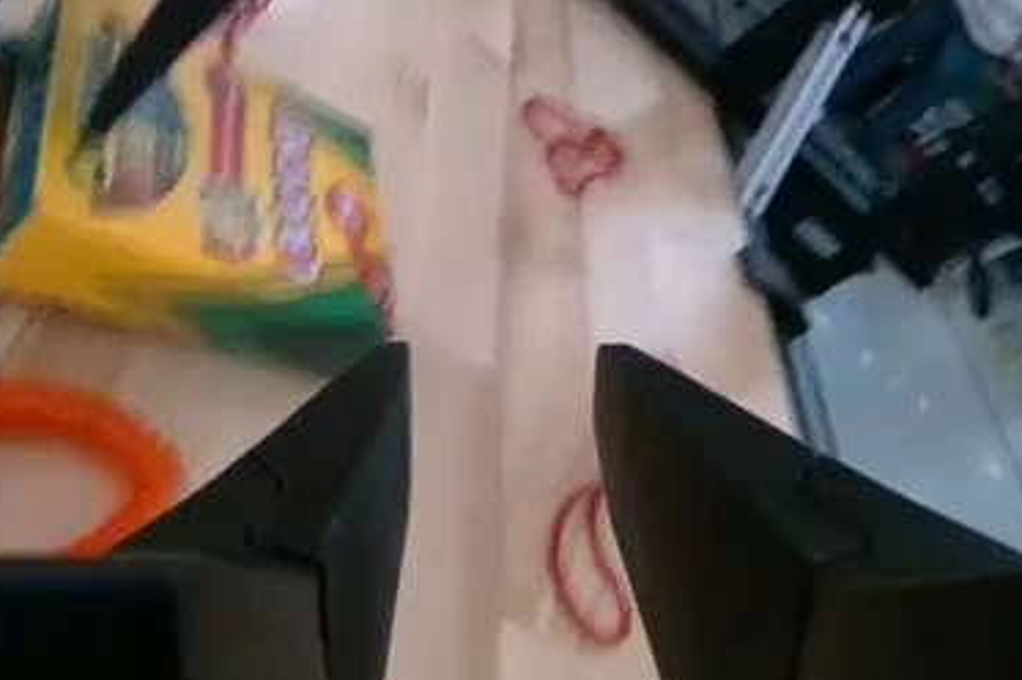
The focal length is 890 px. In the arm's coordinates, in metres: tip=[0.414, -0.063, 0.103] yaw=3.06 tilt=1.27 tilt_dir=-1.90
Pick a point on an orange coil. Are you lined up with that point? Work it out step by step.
Orange coil: pixel (1, 407)
Where the gripper would land if it went straight down: (123, 671)
Gap right in the image ≈ -0.040 m
Gap up in the image ≈ 0.038 m
Image right, in the arm's axes = (cos(yaw), sin(yaw)) = (cos(3.06), sin(3.06)) = (-0.997, 0.082)
Image up, in the arm's axes = (-sin(yaw), cos(yaw)) = (-0.082, -0.997)
Move = gap right * image right + gap up * image up = -0.040 * (-0.997, 0.082) + 0.038 * (-0.082, -0.997) = (0.037, -0.041) m
Target = tip + move = (0.414, -0.063) + (0.037, -0.041) = (0.451, -0.104) m
Length of the move = sqrt(0.037^2 + (-0.041)^2) = 0.055 m
Lined up (within 0.02 m)? 0.055 >= 0.02, so no
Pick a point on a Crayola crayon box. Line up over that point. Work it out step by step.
Crayola crayon box: pixel (195, 231)
Where the gripper would land if it went straight down: (123, 671)
Gap right in the image ≈ -0.021 m, ignoring height (the point only appears right of the landing spot because of the viewpoint)
Gap up in the image ≈ 0.076 m
Image right, in the arm's axes = (cos(yaw), sin(yaw)) = (cos(3.06), sin(3.06)) = (-0.997, 0.082)
Image up, in the arm's axes = (-sin(yaw), cos(yaw)) = (-0.082, -0.997)
Move = gap right * image right + gap up * image up = -0.021 * (-0.997, 0.082) + 0.076 * (-0.082, -0.997) = (0.015, -0.077) m
Target = tip + move = (0.414, -0.063) + (0.015, -0.077) = (0.429, -0.140) m
Length of the move = sqrt(0.015^2 + (-0.077)^2) = 0.078 m
Already lined up (within 0.02 m)? 0.078 >= 0.02, so no
